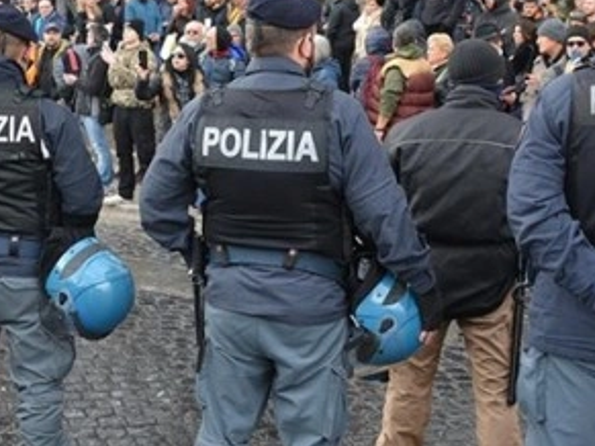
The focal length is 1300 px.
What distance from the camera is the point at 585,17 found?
12034mm

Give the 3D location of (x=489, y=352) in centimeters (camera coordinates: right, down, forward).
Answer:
(75, 51, 521)

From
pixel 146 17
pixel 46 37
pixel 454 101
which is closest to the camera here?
pixel 454 101

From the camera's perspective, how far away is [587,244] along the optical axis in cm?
394

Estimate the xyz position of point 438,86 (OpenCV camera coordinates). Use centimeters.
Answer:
(92, -89, 872)

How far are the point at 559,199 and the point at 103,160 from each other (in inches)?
272

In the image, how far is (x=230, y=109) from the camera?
4.37 m

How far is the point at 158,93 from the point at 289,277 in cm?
922

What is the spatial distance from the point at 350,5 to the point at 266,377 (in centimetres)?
1154

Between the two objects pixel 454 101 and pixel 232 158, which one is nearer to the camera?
pixel 232 158

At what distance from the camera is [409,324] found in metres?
4.46

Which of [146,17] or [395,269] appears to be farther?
[146,17]

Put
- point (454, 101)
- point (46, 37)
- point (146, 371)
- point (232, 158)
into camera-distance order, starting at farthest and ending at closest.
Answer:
point (46, 37) > point (146, 371) > point (454, 101) > point (232, 158)

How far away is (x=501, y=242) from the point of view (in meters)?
5.11

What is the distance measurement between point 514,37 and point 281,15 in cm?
934

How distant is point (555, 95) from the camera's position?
13.2 feet

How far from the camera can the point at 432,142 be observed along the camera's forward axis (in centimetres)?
511

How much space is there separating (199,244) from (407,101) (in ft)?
15.0

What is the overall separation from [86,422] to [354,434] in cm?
135

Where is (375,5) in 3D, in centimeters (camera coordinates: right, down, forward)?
(88, -248, 1507)

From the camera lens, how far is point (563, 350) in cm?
408

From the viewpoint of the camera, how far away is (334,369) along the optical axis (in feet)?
14.4
